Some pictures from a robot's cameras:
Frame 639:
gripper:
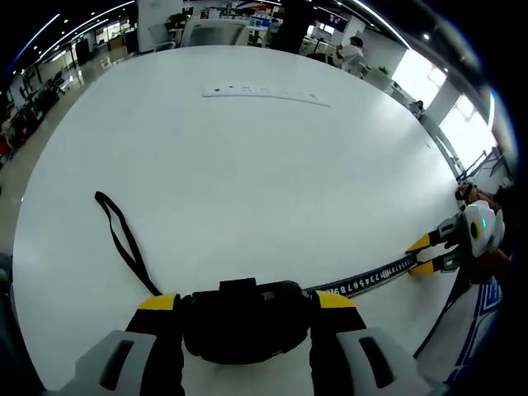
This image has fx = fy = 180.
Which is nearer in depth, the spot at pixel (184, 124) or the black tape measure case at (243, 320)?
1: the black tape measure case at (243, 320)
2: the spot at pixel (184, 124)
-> 1
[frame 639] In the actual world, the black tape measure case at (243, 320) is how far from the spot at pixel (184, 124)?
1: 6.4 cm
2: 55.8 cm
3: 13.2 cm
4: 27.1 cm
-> 4
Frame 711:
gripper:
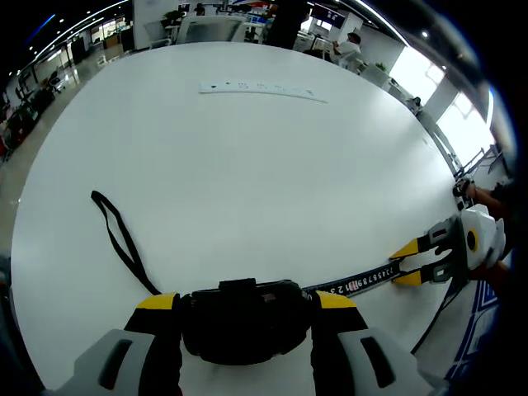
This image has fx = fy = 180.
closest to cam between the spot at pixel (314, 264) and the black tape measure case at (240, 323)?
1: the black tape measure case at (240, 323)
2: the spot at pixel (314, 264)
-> 1
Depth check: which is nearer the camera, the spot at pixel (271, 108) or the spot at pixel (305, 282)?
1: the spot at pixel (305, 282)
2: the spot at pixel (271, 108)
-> 1
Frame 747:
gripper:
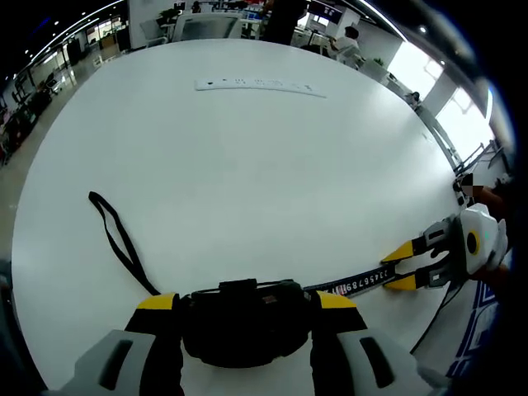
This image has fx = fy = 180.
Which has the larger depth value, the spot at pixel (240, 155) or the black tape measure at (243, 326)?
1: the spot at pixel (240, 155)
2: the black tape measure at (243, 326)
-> 1
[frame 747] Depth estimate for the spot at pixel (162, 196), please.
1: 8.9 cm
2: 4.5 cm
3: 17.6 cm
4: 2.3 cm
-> 3
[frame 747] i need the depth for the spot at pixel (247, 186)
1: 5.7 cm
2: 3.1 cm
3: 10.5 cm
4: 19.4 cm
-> 4
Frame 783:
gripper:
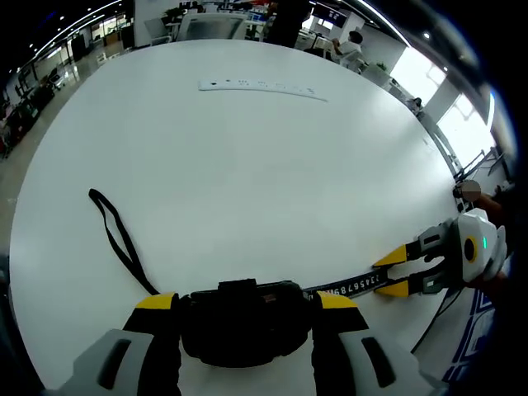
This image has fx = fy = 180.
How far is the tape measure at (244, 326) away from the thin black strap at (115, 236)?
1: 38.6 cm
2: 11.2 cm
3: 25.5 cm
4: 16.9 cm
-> 4
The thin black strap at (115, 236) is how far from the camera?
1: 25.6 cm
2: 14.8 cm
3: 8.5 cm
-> 2
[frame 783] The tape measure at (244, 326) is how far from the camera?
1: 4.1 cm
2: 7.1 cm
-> 2
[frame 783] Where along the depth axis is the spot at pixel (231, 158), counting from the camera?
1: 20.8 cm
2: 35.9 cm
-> 1
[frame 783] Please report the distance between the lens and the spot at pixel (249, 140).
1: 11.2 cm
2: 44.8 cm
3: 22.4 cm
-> 3
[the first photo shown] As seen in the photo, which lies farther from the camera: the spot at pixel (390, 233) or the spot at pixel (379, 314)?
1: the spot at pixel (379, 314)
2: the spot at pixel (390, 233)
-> 2
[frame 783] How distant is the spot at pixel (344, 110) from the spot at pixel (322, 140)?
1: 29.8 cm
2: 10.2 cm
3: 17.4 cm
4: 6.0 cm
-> 3
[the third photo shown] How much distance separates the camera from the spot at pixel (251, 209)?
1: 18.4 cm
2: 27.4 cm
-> 1
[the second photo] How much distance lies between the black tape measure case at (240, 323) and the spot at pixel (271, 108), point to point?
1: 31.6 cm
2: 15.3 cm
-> 1
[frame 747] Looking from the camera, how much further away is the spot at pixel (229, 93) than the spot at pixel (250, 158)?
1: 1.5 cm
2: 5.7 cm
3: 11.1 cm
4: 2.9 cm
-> 2
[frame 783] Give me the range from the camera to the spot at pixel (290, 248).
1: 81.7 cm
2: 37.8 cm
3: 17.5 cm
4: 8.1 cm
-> 3
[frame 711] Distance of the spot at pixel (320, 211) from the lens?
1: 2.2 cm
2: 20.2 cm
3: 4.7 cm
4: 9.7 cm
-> 2
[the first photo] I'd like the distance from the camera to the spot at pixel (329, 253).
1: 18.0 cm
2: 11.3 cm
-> 1
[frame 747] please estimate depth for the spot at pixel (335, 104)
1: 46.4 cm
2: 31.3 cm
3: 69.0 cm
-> 2
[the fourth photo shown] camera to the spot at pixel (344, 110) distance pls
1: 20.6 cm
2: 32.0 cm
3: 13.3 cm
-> 2
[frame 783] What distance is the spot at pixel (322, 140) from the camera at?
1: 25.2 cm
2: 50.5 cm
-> 1
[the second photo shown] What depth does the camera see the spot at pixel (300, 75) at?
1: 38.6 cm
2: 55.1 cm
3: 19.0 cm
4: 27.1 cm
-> 1
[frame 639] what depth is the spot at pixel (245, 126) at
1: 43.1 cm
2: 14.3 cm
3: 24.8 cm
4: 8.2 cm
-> 3
